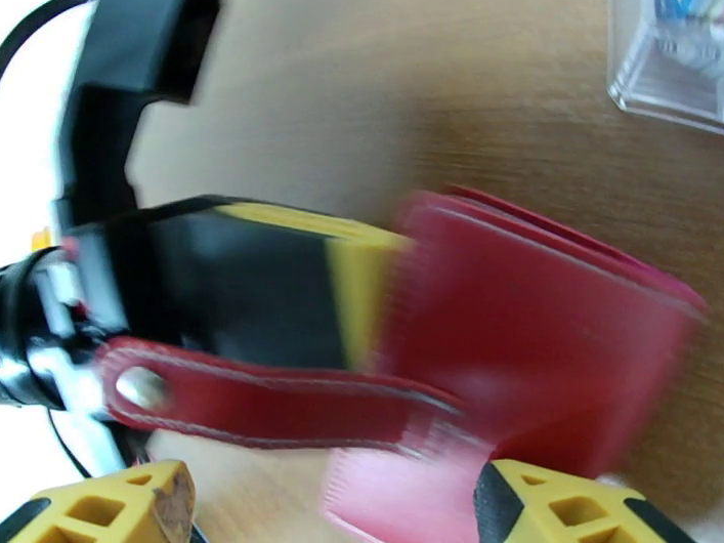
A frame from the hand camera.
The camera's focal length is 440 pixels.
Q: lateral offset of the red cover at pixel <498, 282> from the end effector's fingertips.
right by 1.1in
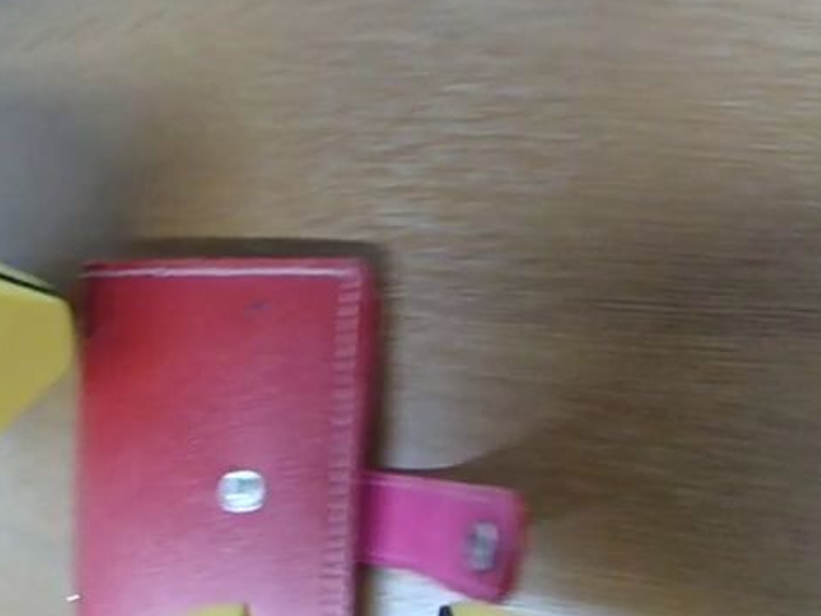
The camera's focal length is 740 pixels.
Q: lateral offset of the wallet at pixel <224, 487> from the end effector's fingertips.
left by 1.5in
